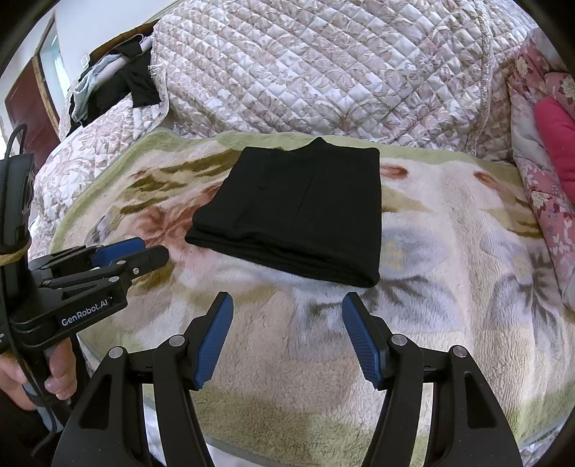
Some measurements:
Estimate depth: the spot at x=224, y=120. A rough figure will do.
approximately 45 cm

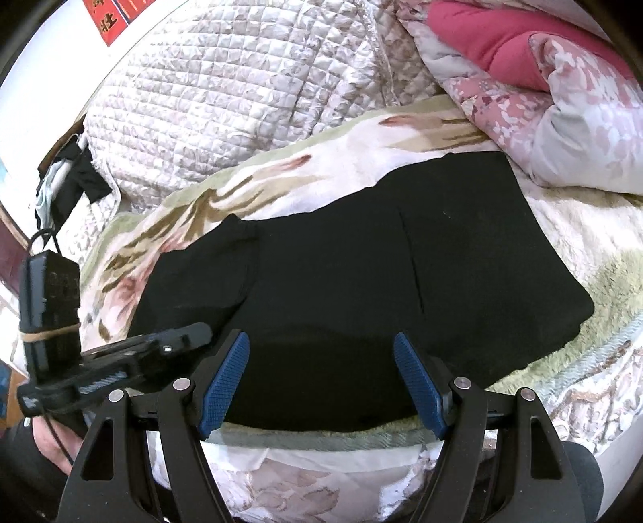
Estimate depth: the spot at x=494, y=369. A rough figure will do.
approximately 9 cm

